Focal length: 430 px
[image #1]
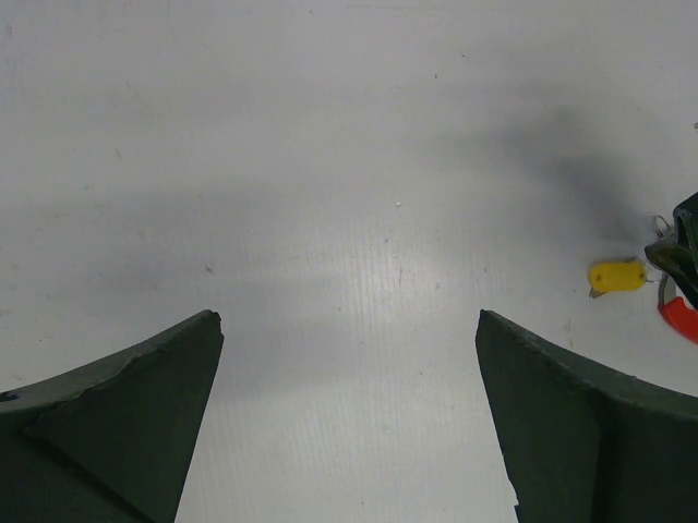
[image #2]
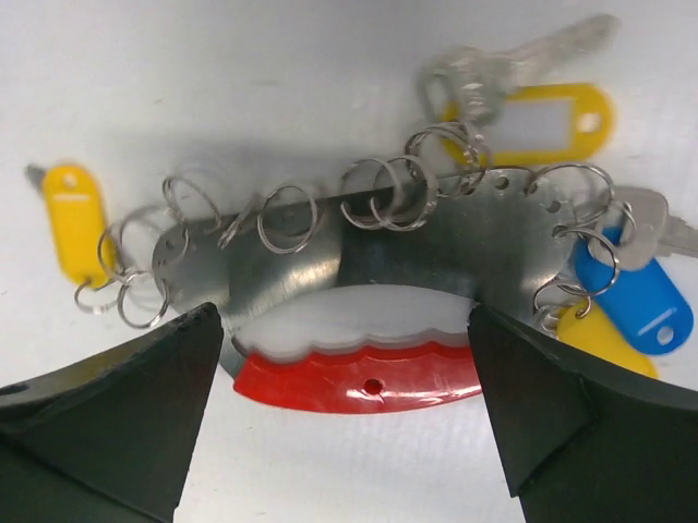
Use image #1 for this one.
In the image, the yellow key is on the right.
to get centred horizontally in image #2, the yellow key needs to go left.
